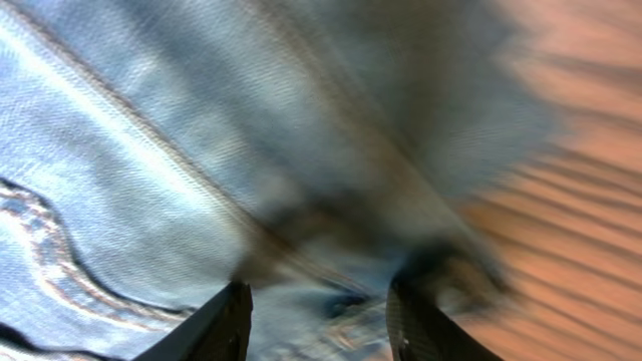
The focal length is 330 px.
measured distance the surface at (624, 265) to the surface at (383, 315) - 2.9 in
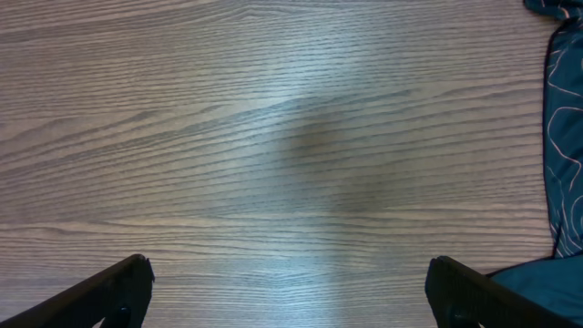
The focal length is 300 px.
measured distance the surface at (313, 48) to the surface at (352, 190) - 5.8 in
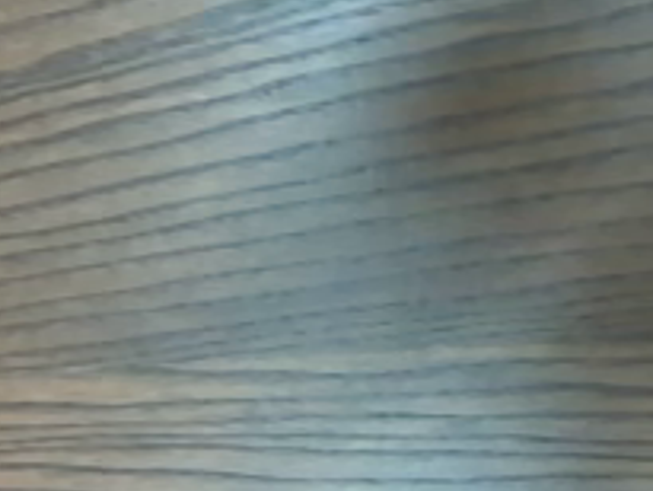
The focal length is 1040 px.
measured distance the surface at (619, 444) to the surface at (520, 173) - 3.6 in
